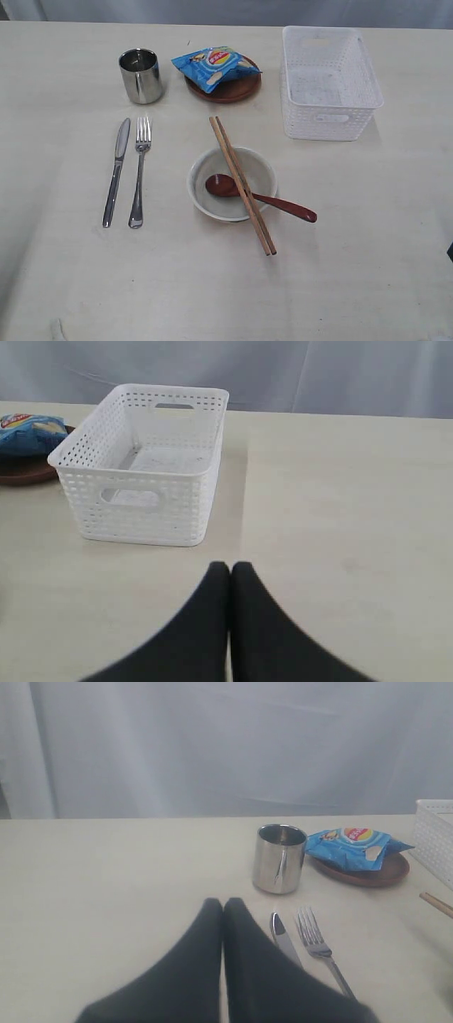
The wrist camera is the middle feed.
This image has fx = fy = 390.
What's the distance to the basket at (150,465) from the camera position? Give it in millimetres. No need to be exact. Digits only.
507

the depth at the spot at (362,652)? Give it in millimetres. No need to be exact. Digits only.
304

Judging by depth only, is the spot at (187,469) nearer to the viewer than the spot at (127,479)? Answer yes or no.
No.

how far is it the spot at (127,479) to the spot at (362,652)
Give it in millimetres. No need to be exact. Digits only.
232

